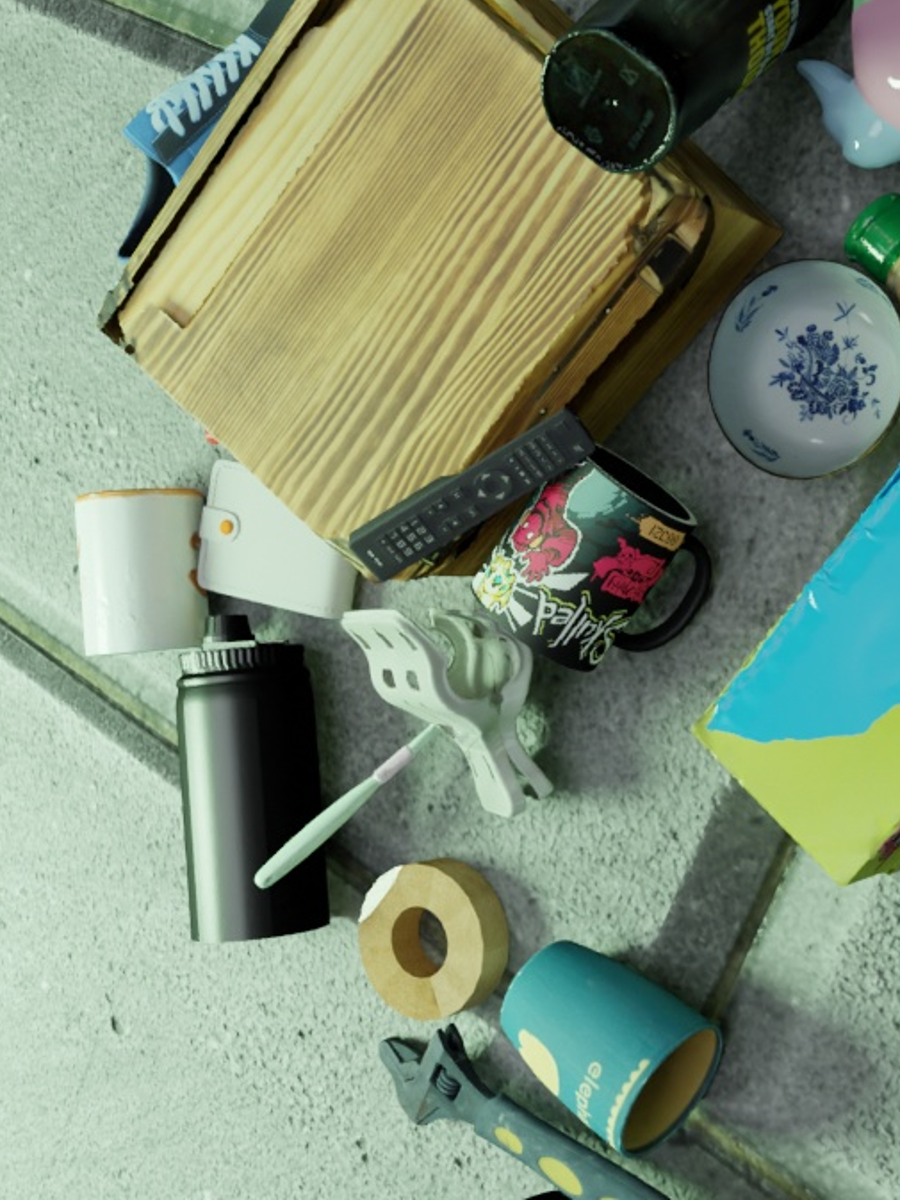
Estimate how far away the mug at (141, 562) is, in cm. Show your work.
Edges: (140, 489), (140, 653)
Actual span across the line of sight ≈ 10.9 cm
Apparent span = 653 - 489 = 164 px
Focal length ≈ 1640 px
Depth = focal length · actual span / apparent span = 1640 · 10.9 / 164 = 109.0 cm
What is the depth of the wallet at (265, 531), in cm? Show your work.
Edges: (198, 537), (359, 575)
Actual span across the line of sight ≈ 10.6 cm
Apparent span = √((359 - 198)² + (575 - 537)²) = 165 px
Depth = focal length · actual span / apparent span = 1640 · 10.6 / 165 = 105.4 cm
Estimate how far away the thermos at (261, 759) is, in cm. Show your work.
Edges: (240, 614), (261, 938)
Actual span across the line of sight ≈ 20.4 cm
Apparent span = √((261 - 240)² + (938 - 614)²) = 325 px
Depth = focal length · actual span / apparent span = 1640 · 20.4 / 325 = 102.9 cm
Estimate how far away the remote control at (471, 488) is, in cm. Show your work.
Edges: (358, 565), (583, 426)
Actual span across the line of sight ≈ 13.6 cm
Apparent span = √((583 - 358)² + (565 - 426)²) = 264 px
Depth = focal length · actual span / apparent span = 1640 · 13.6 / 264 = 84.5 cm
